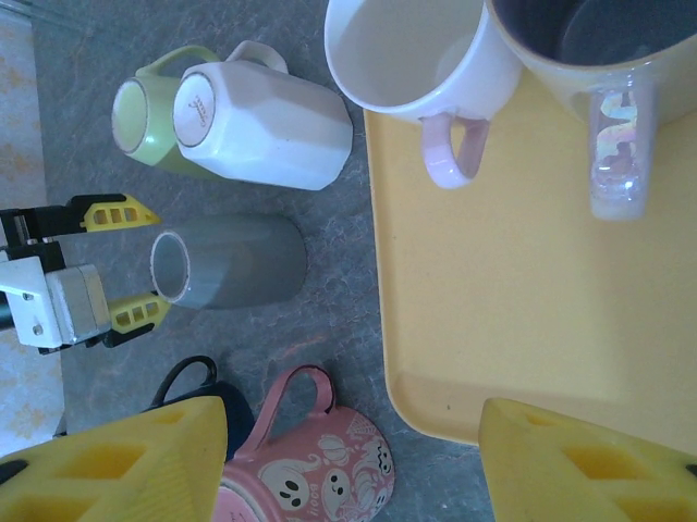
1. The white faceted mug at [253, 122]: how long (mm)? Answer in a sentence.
Measured end to end, the white faceted mug at [253, 122] is approximately 124 millimeters.
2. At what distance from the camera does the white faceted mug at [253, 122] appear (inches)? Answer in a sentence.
Looking through the camera, the white faceted mug at [253, 122] is about 10.1 inches away.
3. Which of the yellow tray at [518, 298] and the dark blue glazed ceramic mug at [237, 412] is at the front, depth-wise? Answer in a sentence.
In this photo, of the yellow tray at [518, 298] and the dark blue glazed ceramic mug at [237, 412], the one closer to the camera is the yellow tray.
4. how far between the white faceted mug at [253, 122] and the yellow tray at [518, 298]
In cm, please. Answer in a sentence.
Measured in 3D, the distance from the white faceted mug at [253, 122] to the yellow tray at [518, 298] is 19.4 centimeters.
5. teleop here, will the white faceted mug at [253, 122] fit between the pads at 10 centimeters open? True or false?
True
